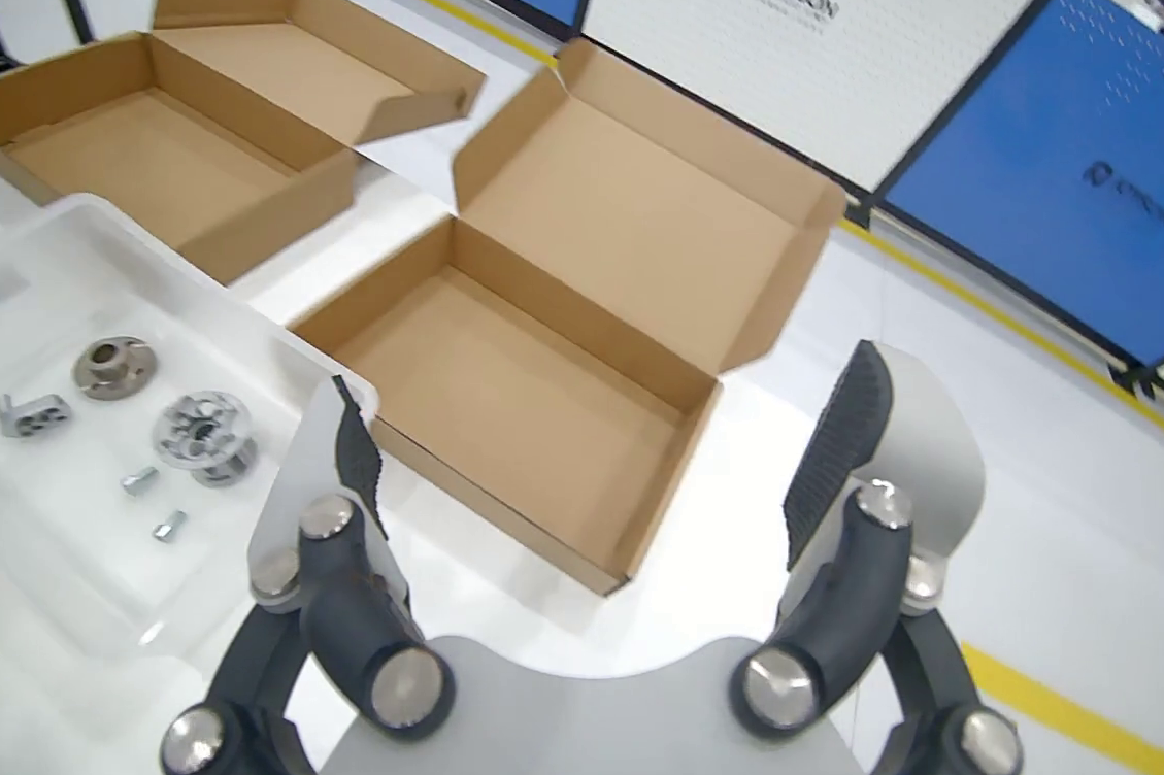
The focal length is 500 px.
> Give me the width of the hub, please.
roughly 6.8cm
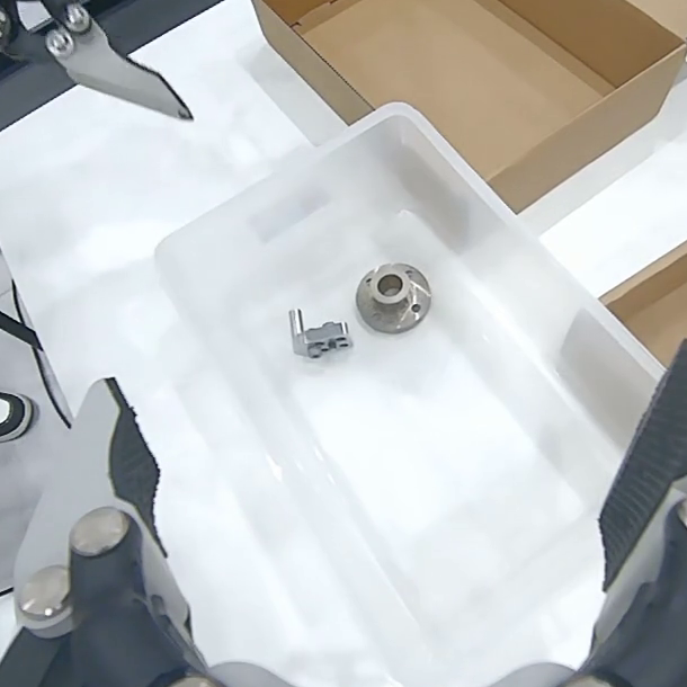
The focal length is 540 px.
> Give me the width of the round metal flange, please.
roughly 5.4cm
